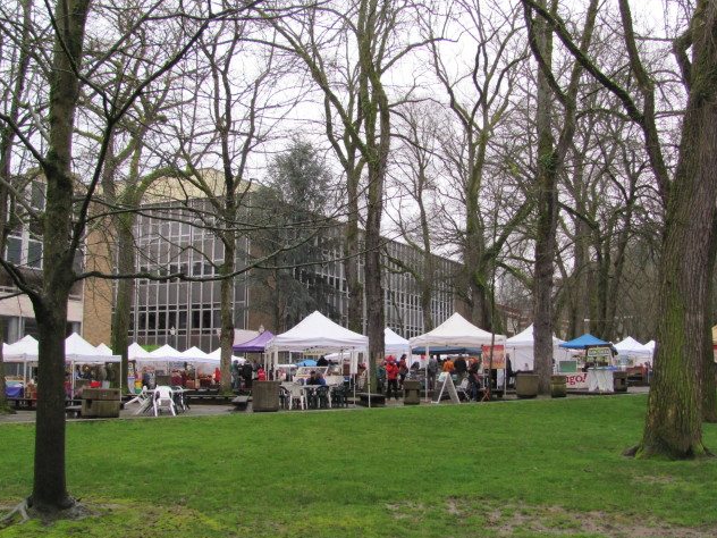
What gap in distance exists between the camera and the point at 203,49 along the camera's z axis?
660 cm

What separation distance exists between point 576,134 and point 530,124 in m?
3.06

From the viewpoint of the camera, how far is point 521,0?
406 inches

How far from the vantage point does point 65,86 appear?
7.21 metres

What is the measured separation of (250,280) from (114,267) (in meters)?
31.0

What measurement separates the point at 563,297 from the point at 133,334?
3277 cm

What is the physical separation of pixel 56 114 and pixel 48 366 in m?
2.35

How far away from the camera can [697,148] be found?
32.7ft

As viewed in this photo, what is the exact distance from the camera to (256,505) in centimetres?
742

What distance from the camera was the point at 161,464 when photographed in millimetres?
9783

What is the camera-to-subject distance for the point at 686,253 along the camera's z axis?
9850 millimetres

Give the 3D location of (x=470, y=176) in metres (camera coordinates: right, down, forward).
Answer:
(5.02, -4.15, 33.91)

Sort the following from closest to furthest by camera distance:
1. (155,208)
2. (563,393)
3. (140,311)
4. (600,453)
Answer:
(155,208)
(600,453)
(563,393)
(140,311)

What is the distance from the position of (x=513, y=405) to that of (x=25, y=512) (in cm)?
1399

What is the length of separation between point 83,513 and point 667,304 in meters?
7.47

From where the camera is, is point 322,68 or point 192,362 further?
point 192,362

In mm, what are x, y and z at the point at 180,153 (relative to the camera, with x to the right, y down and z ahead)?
(-1825, -1184, 7870)

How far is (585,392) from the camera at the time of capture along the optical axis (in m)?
27.9

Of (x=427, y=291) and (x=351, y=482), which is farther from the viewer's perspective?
(x=427, y=291)

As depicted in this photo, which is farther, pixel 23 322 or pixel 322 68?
pixel 23 322

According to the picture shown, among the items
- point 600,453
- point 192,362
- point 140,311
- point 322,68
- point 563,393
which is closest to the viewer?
point 600,453

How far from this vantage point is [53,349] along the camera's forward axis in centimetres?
680

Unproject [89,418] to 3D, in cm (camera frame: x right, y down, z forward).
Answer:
(-596, 331, 1694)
